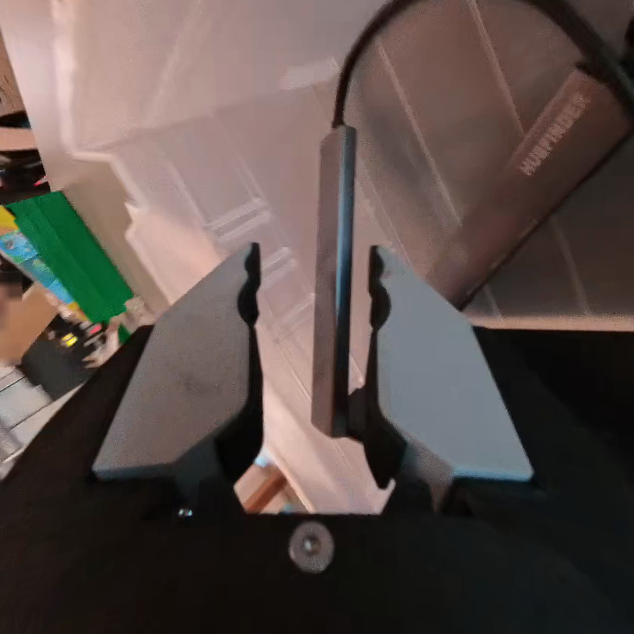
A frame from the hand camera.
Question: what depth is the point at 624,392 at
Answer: 14.1 cm

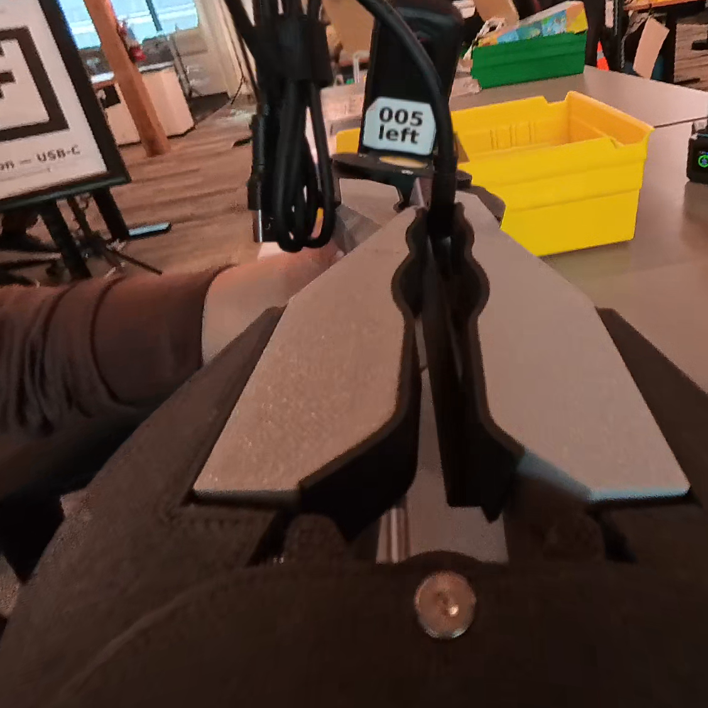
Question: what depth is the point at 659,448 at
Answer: 6.7 cm

